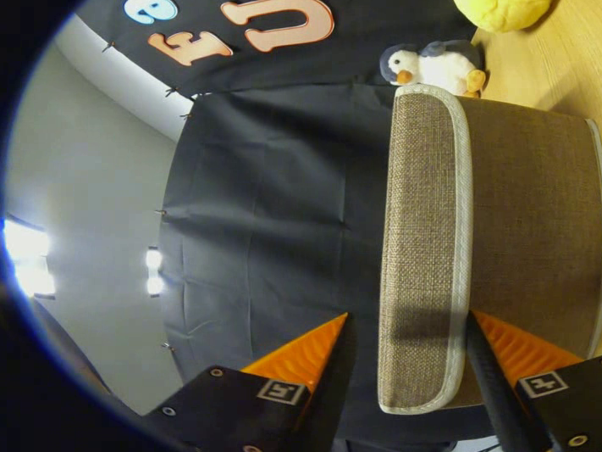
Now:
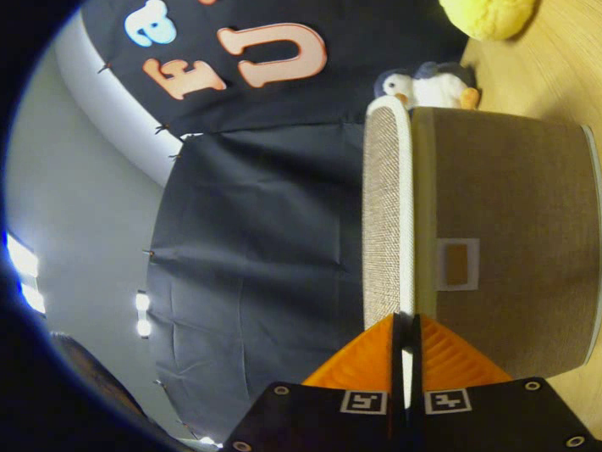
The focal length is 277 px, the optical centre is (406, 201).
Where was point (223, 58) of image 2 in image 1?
[229, 28]
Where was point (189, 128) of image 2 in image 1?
[199, 89]
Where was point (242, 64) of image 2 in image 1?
[248, 32]
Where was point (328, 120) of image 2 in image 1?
[338, 81]
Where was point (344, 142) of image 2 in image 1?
[353, 101]
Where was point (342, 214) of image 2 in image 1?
[348, 173]
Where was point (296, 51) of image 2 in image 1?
[303, 19]
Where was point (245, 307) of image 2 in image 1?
[253, 263]
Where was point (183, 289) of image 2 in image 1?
[193, 248]
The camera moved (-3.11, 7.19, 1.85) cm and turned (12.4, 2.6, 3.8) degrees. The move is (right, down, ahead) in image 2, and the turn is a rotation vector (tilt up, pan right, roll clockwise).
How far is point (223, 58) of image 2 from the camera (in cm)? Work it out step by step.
In image 1: (229, 28)
Lens distortion: too large to triangulate
Estimated depth ≈ 64.6 cm
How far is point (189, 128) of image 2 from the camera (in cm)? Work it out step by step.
In image 1: (199, 89)
Lens distortion: too large to triangulate
Estimated depth ≈ 108.7 cm
